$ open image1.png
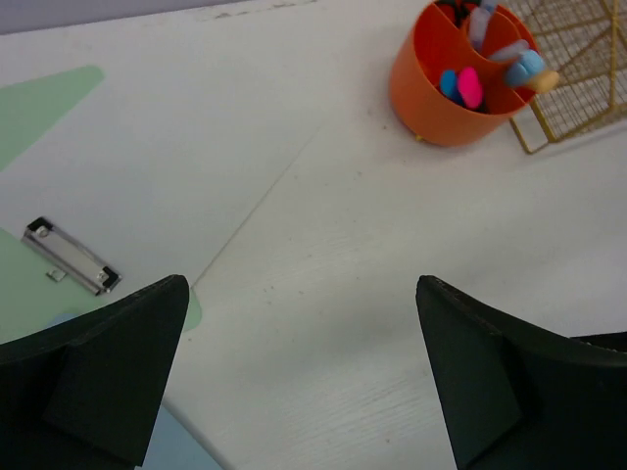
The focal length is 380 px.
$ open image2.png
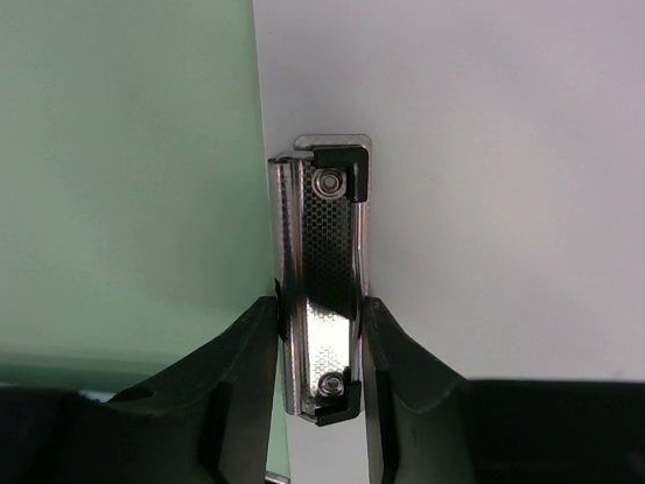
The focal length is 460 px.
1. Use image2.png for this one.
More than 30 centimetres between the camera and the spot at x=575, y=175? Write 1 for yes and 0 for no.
0
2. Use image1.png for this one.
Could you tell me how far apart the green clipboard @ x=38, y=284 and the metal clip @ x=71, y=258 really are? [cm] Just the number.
3.7
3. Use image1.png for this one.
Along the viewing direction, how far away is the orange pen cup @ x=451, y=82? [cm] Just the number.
36.5
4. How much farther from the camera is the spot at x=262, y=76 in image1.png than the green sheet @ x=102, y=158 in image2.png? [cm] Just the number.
31.8
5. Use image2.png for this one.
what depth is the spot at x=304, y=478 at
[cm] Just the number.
17.7
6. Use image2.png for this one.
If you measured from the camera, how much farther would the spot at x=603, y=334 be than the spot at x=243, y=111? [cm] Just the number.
2.7
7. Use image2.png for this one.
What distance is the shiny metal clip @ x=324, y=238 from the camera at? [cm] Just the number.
13.3
